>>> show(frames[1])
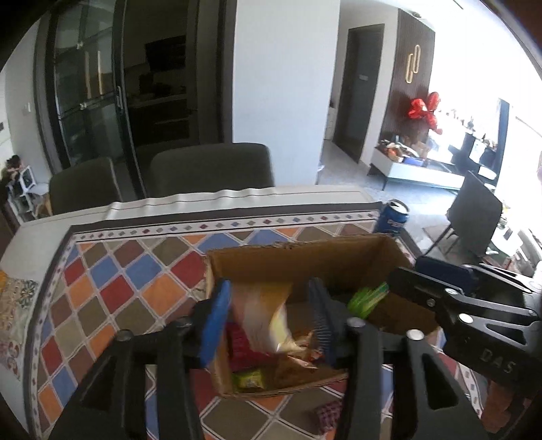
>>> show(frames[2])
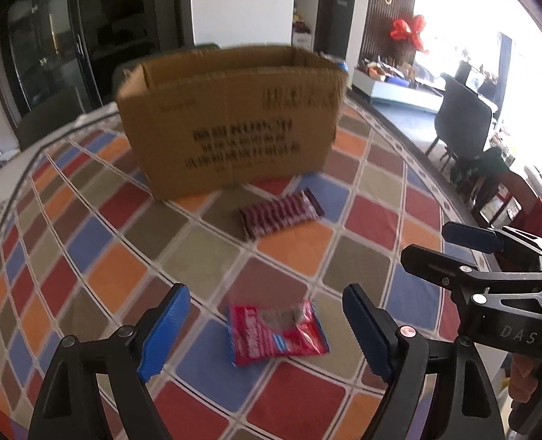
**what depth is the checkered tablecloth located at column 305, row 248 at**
The depth is 23 centimeters.

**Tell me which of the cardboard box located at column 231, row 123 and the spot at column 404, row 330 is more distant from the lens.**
My answer is the cardboard box located at column 231, row 123.

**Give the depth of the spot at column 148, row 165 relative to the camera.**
About 21 centimeters from the camera.

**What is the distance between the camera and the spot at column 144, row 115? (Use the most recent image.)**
About 16 centimeters.

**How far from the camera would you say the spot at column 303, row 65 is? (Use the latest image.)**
It's roughly 26 centimeters from the lens.

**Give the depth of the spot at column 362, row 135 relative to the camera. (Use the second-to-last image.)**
Around 246 centimeters.

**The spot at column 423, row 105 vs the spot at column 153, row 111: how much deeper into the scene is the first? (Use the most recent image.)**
About 192 centimeters.

